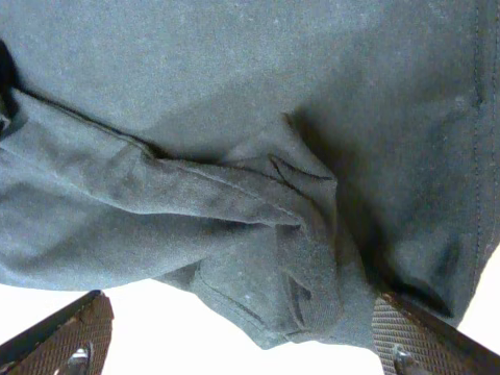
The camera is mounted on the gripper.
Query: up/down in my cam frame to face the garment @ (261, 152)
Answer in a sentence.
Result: In the gripper's camera frame, the direction toward the garment @ (261, 152) is up.
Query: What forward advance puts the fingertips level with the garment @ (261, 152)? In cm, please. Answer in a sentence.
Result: The along-axis distance from the fingertips to the garment @ (261, 152) works out to 8.6 cm.
